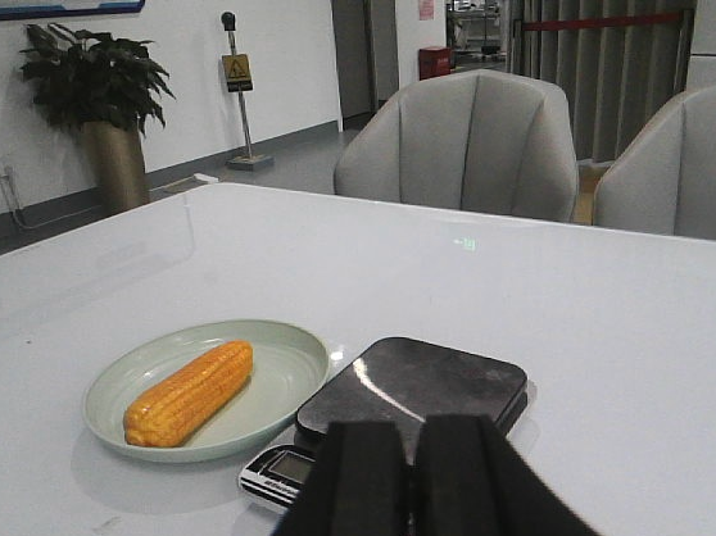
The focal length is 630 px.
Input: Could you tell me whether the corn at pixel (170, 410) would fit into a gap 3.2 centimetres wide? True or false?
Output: false
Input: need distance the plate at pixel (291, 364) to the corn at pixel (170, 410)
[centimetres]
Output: about 13.1 centimetres
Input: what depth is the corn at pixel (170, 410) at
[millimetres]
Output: about 466 millimetres
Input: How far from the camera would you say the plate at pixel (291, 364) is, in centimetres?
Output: about 57.3 centimetres
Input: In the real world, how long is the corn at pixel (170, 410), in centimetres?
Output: about 12.1 centimetres
